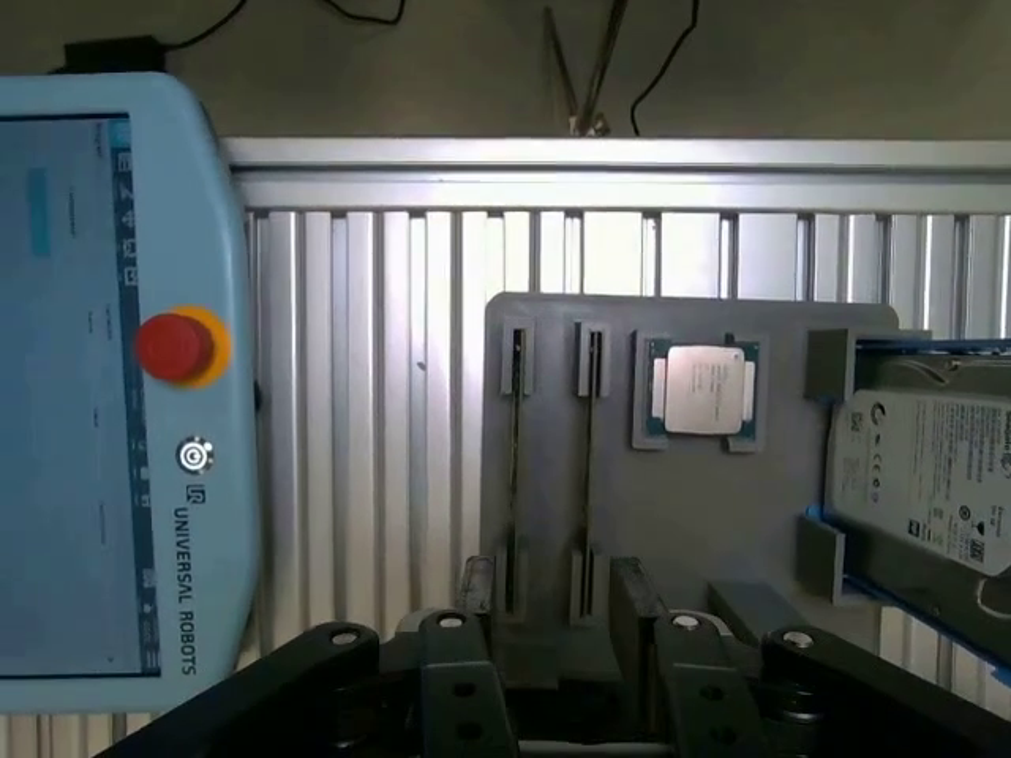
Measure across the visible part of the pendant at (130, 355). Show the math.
Actual span ≈ 29.3 cm
Edge pixels: (130, 73), (130, 711)
Span in pixels = 711 − 73 = 638 px
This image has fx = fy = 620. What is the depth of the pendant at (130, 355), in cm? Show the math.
Distance = focal length × actual span ÷ span in pixels = 620 × 29.3 ÷ 638 = 28.5 cm
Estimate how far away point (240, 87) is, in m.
1.146
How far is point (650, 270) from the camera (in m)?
0.319
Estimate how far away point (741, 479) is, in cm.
31.3
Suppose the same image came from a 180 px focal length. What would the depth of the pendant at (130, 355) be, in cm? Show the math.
Distance = focal length × actual span ÷ span in pixels = 180 × 29.3 ÷ 638 = 8.3 cm
